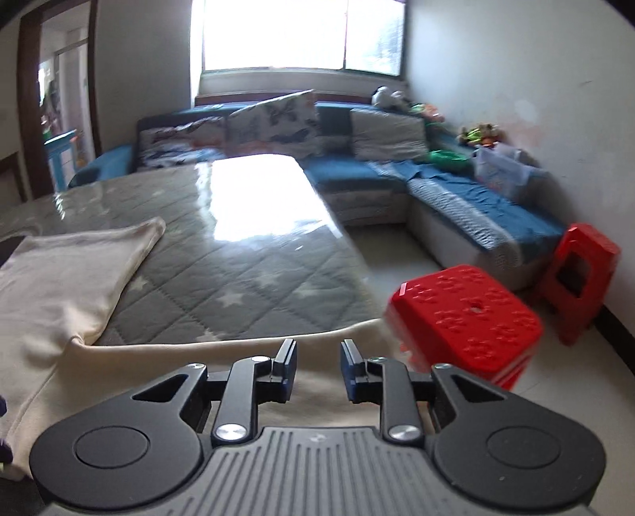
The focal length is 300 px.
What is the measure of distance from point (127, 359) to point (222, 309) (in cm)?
8.8

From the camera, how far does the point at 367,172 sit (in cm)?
164.5

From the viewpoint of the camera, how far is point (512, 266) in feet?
3.512

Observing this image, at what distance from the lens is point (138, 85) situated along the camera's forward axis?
149.5cm

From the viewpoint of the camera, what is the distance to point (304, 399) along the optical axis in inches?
5.30

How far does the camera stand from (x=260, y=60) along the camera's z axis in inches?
87.10

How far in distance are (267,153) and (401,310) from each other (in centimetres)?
157.5

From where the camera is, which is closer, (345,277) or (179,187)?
(345,277)

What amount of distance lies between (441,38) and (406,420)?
299.3cm

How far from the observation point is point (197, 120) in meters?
1.692

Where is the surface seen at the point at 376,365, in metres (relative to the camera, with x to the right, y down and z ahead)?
(0.022, 0.032, 0.102)

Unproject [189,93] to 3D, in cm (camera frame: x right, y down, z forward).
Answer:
(-91.3, -130.7, 167.6)

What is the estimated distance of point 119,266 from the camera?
9.82 inches

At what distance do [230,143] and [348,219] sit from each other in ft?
3.093

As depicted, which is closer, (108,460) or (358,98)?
(108,460)

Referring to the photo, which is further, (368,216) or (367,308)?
(368,216)

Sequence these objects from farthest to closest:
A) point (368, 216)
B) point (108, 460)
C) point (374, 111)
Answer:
point (374, 111) → point (368, 216) → point (108, 460)

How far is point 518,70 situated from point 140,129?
2.620m

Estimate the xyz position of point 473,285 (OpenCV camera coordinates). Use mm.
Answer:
(350, 21, 594)

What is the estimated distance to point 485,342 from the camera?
458 mm

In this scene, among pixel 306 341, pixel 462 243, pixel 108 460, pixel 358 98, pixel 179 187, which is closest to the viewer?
pixel 108 460

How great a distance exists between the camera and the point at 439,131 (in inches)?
80.63

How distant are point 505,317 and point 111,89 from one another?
254.5cm
